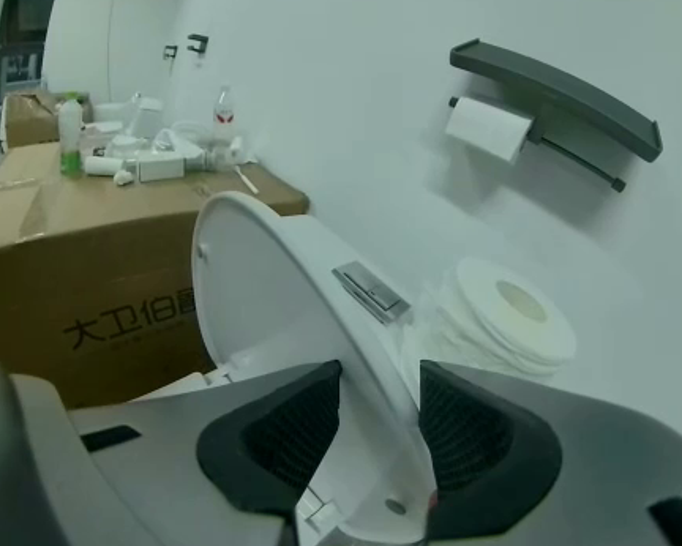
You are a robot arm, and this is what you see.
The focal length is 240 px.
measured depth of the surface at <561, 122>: 7.8 in.
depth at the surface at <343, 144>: 19.2 in.
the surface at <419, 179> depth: 15.5 in.
